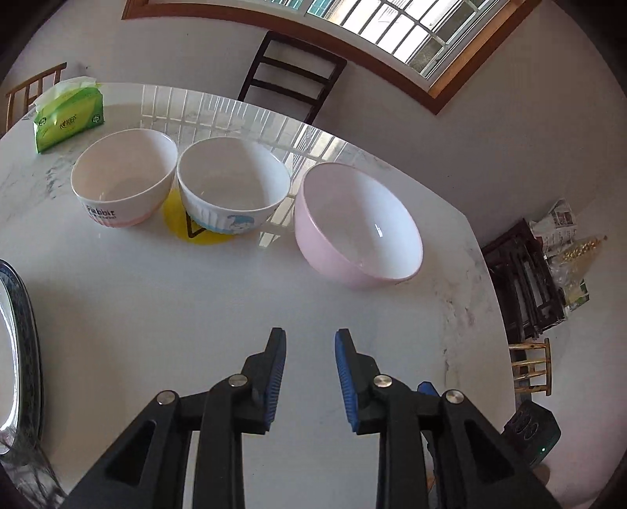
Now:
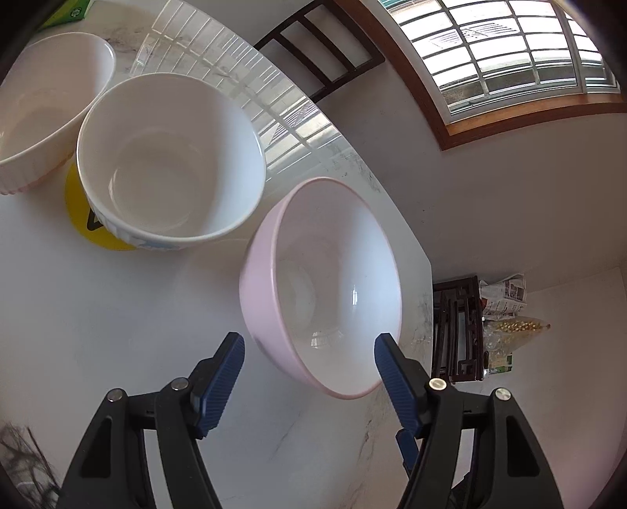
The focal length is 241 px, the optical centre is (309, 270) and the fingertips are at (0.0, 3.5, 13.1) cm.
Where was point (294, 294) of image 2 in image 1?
[337, 242]
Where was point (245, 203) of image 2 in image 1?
[282, 190]
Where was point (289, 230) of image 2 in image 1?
[314, 200]
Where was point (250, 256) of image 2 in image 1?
[297, 223]
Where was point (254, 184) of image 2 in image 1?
[283, 180]
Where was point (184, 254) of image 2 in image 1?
[257, 238]
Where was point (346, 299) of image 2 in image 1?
[374, 234]
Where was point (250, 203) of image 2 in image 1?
[287, 189]
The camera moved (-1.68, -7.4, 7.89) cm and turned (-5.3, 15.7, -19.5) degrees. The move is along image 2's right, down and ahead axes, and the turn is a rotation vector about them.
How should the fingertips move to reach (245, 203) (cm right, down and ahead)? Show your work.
In image 1: (282, 190)
Lens distortion: small
With the camera's turn undone = (282, 190) rotated by (5.3, -15.7, 19.5) degrees = (246, 143)
Disparity in y = 143 − 203 = -60 px
Pixels from centre = 143 − 270 = -127 px
Depth = (focal length × move down − pixels from centre × move ahead) / disparity = (241 × (-7.4) − (-127) × 7.89) / (-60) = (-1783.4 − (-1002.03)) / (-60) = -781.37 / (-60) = 13.0 cm
Right of the camera ≈ -3.6 cm
Down from the camera ≈ -3.9 cm
From the fingertips = (right, down, depth) − fingertips = (-3.6, -3.9, 13.0) − (0.0, 3.5, 13.1) = (-3.6, -7.4, -0.1) cm
Between the fingers? no
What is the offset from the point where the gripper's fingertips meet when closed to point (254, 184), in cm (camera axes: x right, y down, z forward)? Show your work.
In image 1: (283, 180)
Lens distortion: small
With the camera's turn undone = (283, 180) rotated by (5.3, -15.7, 19.5) degrees = (251, 133)
Disparity in y = 133 − 184 = -51 px
Pixels from centre = 133 − 270 = -137 px
Depth = (focal length × move down − pixels from centre × move ahead) / disparity = (241 × (-7.4) − (-137) × 7.89) / (-51) = (-1783.4 − (-1080.93)) / (-51) = -702.47 / (-51) = 13.8 cm
Right of the camera ≈ -3.3 cm
Down from the camera ≈ -5.2 cm
From the fingertips = (right, down, depth) − fingertips = (-3.3, -5.2, 13.8) − (0.0, 3.5, 13.1) = (-3.3, -8.7, 0.7) cm
Between the fingers? no
